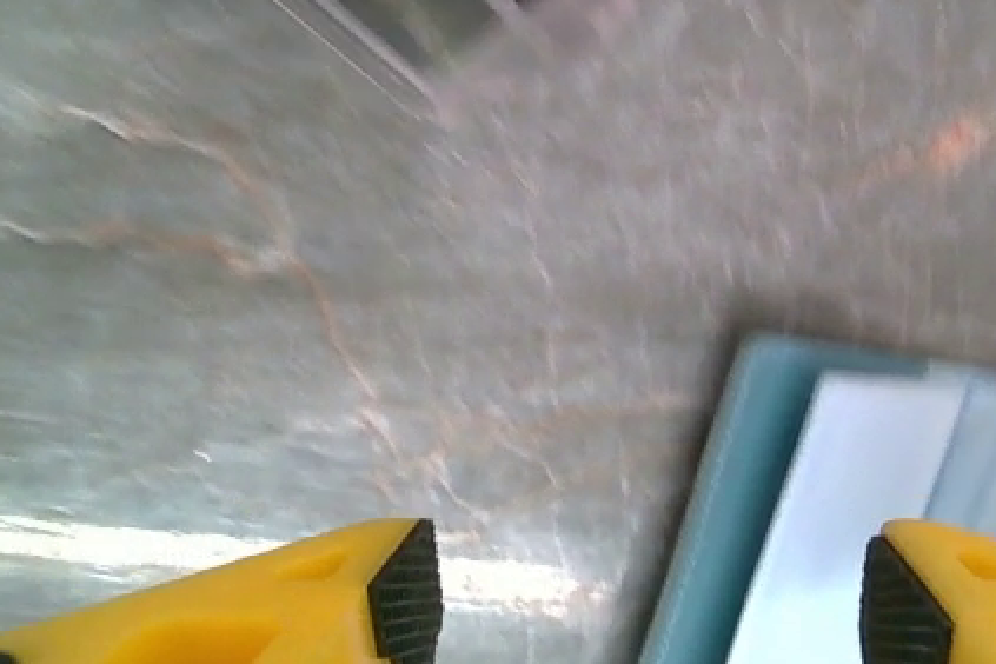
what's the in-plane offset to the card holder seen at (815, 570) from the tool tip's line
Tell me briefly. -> Roughly 40 mm to the right and 102 mm down.
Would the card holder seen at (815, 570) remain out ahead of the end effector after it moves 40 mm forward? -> Yes.
